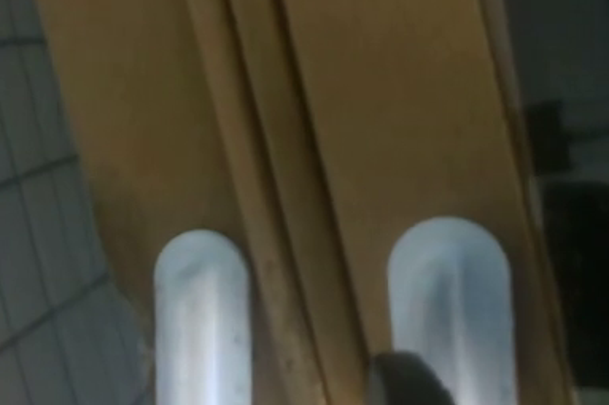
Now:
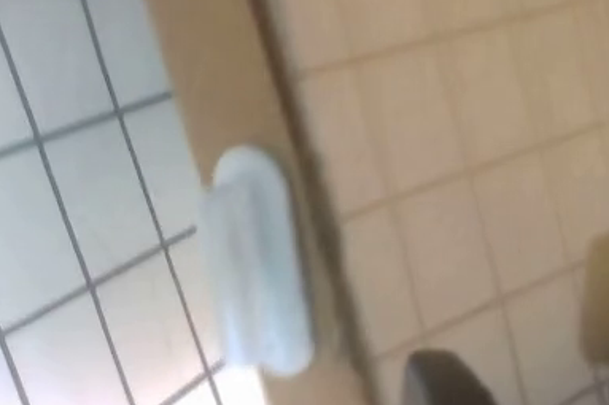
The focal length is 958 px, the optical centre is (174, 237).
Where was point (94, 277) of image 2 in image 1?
out of view
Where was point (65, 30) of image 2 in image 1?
out of view
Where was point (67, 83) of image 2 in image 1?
out of view
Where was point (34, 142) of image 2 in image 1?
out of view
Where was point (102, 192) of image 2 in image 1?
out of view
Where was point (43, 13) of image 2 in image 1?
out of view
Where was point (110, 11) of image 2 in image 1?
out of view
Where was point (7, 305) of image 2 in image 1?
out of view
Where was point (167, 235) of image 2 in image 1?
out of view
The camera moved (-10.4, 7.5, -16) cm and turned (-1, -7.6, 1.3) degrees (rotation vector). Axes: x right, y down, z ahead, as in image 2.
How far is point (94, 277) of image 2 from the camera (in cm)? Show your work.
Same point in image 1: out of view, so can't triangulate
Estimated depth ≈ 31.8 cm
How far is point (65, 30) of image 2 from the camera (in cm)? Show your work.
Same point in image 1: out of view, so can't triangulate
Estimated depth ≈ 32.7 cm
